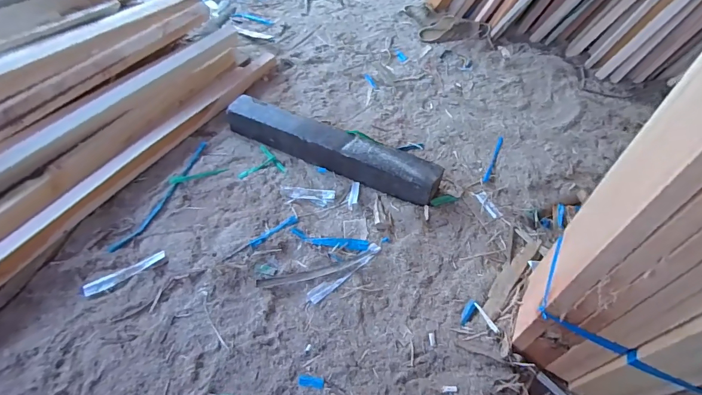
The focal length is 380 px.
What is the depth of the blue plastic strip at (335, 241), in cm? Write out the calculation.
Endpoints: (292, 233), (369, 246)
Physical size: about 19.6 cm
Size in the image = sqrt((369 - 292)^2 + (246 - 233)^2) = 78 px
Depth = focal length * physical size / size in the image = 380 * 19.6 / 78 = 95.5 cm
